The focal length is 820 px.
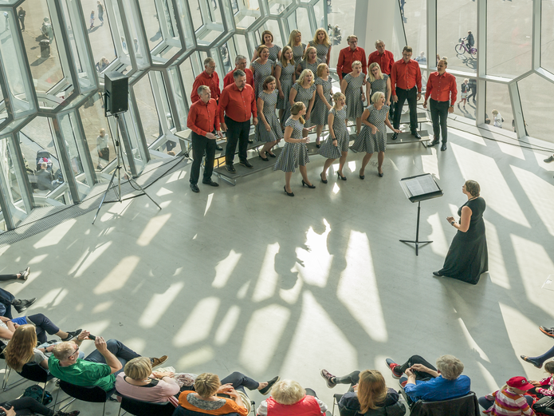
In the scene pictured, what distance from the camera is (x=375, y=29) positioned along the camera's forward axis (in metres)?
13.3

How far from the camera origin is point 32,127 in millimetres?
9898

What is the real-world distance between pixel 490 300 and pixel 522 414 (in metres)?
1.99

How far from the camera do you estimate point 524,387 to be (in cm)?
666

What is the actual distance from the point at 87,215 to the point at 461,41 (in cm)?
695

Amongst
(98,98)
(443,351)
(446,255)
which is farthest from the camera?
(98,98)

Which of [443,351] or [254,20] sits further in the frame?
[254,20]

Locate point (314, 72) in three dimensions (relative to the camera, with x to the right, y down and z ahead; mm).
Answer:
(514, -1868, 11248)

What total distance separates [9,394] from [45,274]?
2026 millimetres

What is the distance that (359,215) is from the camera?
33.6 ft

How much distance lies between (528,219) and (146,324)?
5.05 metres

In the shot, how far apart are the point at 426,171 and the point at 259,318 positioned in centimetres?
460

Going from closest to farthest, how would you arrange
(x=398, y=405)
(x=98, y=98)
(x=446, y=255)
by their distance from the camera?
(x=398, y=405), (x=446, y=255), (x=98, y=98)

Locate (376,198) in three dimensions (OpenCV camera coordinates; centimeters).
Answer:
(129, -13, 1073)

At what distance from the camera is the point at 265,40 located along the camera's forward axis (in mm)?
11273

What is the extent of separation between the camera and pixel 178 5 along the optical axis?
1144cm

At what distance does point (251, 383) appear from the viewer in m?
6.69

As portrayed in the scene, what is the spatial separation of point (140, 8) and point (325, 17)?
459 centimetres

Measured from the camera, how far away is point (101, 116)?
10.8 meters

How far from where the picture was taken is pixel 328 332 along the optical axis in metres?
7.81

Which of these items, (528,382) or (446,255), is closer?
(528,382)

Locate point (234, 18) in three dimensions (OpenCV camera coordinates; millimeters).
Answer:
(-662, -2956, 12690)

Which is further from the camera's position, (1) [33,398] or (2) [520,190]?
(2) [520,190]
